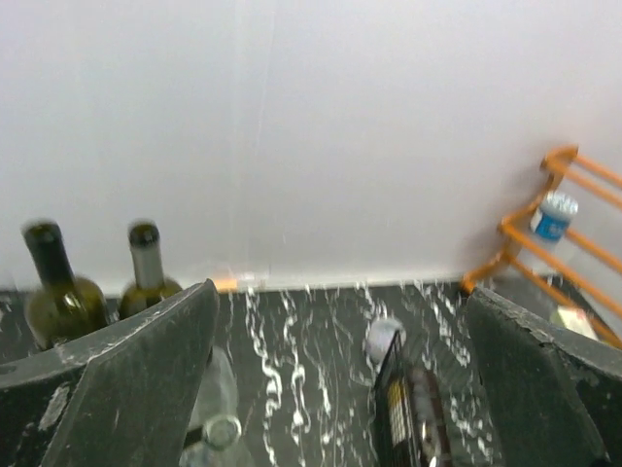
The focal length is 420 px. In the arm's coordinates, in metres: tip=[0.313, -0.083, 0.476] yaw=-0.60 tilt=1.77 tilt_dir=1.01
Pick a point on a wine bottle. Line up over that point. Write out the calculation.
Wine bottle: pixel (65, 311)
Where the gripper would land: below the image
Offset right in the image ≈ -0.237 m
Offset up in the image ≈ 0.184 m
Image right, in the arm's axes = (cos(yaw), sin(yaw)) = (cos(-0.60), sin(-0.60)) = (0.825, -0.565)
Image up, in the arm's axes = (-sin(yaw), cos(yaw)) = (0.565, 0.825)
Move = offset right · image right + offset up · image up = -0.237 · (0.825, -0.565) + 0.184 · (0.565, 0.825) = (-0.092, 0.286) m
New position = tip + move = (0.313, -0.083) + (-0.092, 0.286) = (0.221, 0.203) m
Distance to move = √((-0.092)² + 0.286²) = 0.300 m
Lined up before the move (within 0.02 m)? 0.300 ≥ 0.02, so no
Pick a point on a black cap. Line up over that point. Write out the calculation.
Black cap: pixel (142, 231)
Where the gripper would land: below the image
Offset right in the image ≈ -0.164 m
Offset up in the image ≈ 0.221 m
Image right, in the arm's axes = (cos(yaw), sin(yaw)) = (cos(-0.60), sin(-0.60)) = (0.825, -0.565)
Image up, in the arm's axes = (-sin(yaw), cos(yaw)) = (0.565, 0.825)
Move = offset right · image right + offset up · image up = -0.164 · (0.825, -0.565) + 0.221 · (0.565, 0.825) = (-0.010, 0.275) m
New position = tip + move = (0.313, -0.083) + (-0.010, 0.275) = (0.303, 0.192) m
Distance to move = √((-0.010)² + 0.275²) = 0.275 m
Lined up before the move (within 0.02 m)? 0.275 ≥ 0.02, so no
